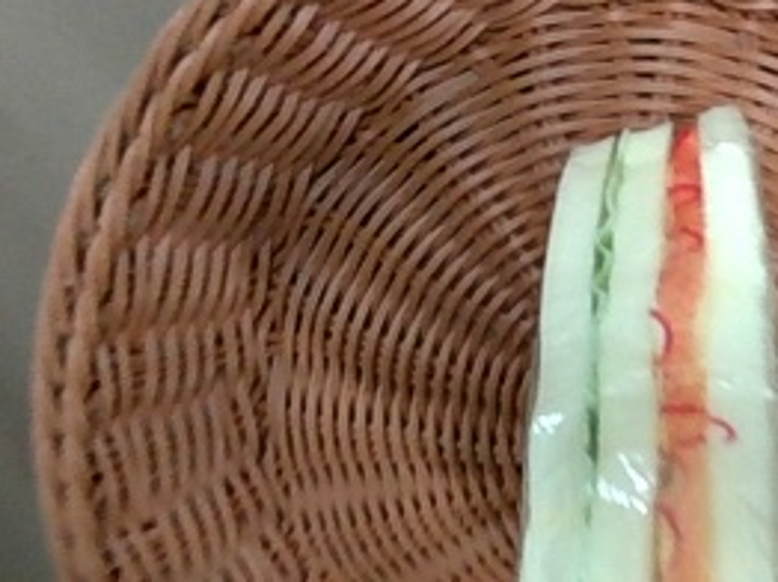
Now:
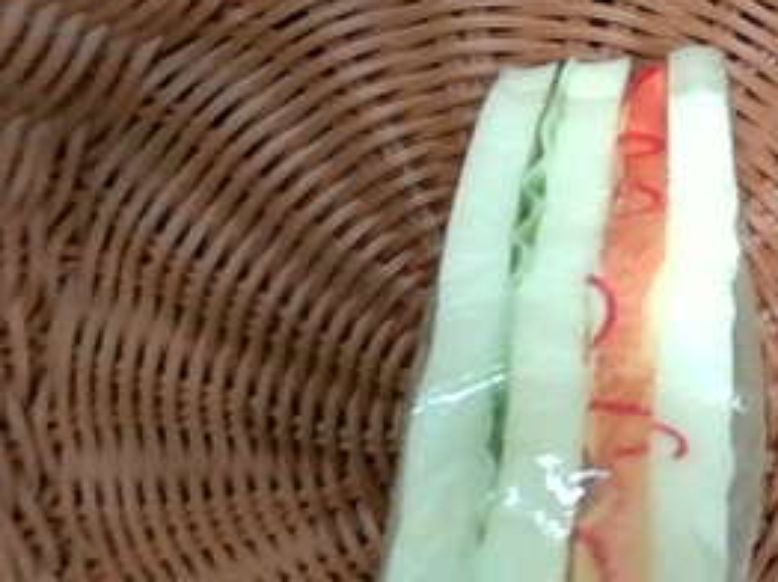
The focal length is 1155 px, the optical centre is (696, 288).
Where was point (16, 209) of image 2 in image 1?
[229, 311]
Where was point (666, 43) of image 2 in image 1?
[702, 102]
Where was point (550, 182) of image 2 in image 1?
[616, 237]
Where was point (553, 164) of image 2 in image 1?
[617, 222]
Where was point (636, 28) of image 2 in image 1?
[676, 94]
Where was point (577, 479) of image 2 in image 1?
[653, 468]
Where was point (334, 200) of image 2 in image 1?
[460, 269]
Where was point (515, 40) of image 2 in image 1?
[581, 120]
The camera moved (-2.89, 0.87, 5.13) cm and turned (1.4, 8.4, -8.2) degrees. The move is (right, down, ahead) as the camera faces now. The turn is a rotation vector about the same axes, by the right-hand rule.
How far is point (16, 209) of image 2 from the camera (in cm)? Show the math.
Same point in image 1: (229, 311)
Lens distortion: small
Without the rotation = (229, 311) rotated by (-1.4, -8.4, 8.2) degrees = (18, 257)
Disparity in y = 257 - 209 = 48 px
Pixels from centre = 257 - 288 = -31 px
Depth = (focal length * move down - pixels from centre * move ahead) / disparity = (1155 * 0.87 - (-31) * 5.13) / 48 = (1004.85 - (-159.03)) / 48 = 1163.88 / 48 = 24.2 cm
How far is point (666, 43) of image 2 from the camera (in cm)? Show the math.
Same point in image 1: (702, 102)
Lens distortion: small
Without the rotation = (702, 102) rotated by (-1.4, -8.4, 8.2) degrees = (557, 120)
Disparity in x = 557 - 666 = -109 px
Pixels from centre = 557 - 696 = -139 px
Depth = (focal length * move right - pixels from centre * move ahead) / disparity = (1155 * (-2.89) - (-139) * 5.13) / (-109) = (-3337.95 - (-713.07)) / (-109) = -2624.88 / (-109) = 24.1 cm
